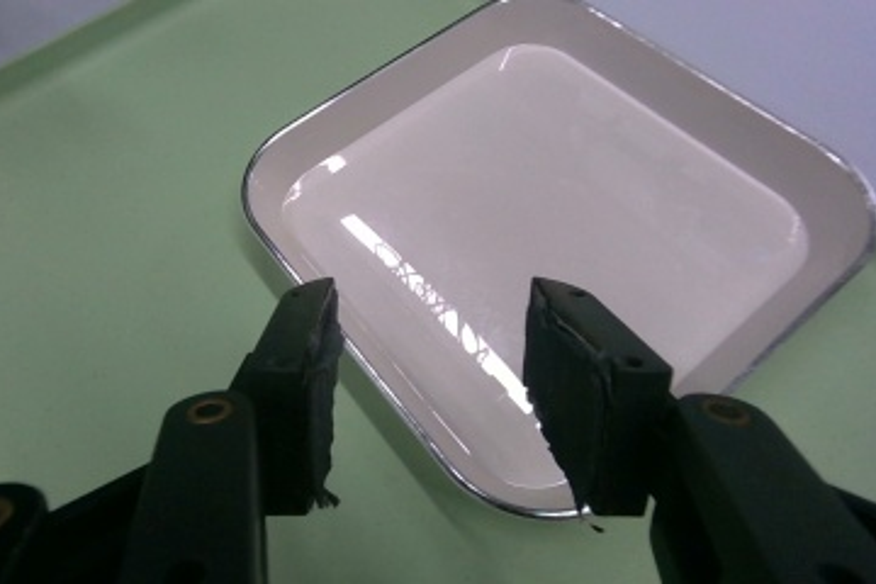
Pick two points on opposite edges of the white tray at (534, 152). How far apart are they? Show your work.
True size ≈ 15.1 cm
Edge pixels: (368, 368), (723, 88)
Size in pixels = √((723 - 368)² + (368 - 88)²) = 452 px
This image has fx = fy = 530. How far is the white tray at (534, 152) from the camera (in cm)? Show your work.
Depth = focal length · true size / size in pixels = 530 · 15.1 / 452 = 17.7 cm
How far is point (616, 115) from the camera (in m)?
0.196
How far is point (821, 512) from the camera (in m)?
0.051
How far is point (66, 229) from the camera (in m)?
0.198
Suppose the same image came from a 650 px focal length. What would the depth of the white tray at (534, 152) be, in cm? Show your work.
Depth = focal length · true size / size in pixels = 650 · 15.1 / 452 = 21.7 cm
